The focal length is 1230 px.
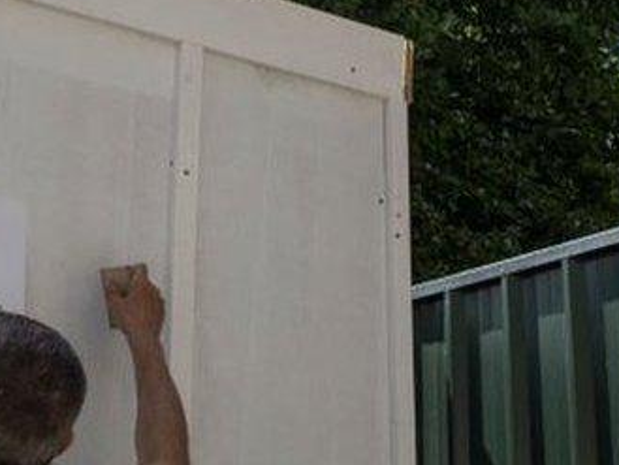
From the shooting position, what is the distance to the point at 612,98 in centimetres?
1056

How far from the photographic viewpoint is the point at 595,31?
10.1 m

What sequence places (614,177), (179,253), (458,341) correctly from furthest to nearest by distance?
1. (614,177)
2. (458,341)
3. (179,253)

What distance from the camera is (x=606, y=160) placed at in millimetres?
10733

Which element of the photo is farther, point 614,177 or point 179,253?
point 614,177

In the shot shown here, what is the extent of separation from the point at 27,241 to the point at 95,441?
417mm

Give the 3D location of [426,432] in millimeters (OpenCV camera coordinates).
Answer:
(437, 755, 4786)

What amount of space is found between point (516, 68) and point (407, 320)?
738 cm

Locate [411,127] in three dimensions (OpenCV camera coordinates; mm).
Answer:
(791, -833, 9779)

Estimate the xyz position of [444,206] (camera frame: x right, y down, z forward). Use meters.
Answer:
(1.05, -0.21, 9.80)

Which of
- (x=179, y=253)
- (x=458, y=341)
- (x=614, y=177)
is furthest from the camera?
(x=614, y=177)

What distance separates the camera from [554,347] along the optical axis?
426 centimetres

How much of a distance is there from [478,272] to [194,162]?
2.22 m

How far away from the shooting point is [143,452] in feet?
7.72

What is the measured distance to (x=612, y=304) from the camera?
4.05 meters

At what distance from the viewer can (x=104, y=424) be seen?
245 centimetres

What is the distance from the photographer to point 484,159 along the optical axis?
9.94 metres

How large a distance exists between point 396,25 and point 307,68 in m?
6.16

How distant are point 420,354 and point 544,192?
556 cm

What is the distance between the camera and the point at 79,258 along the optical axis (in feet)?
8.16

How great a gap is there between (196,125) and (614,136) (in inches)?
340
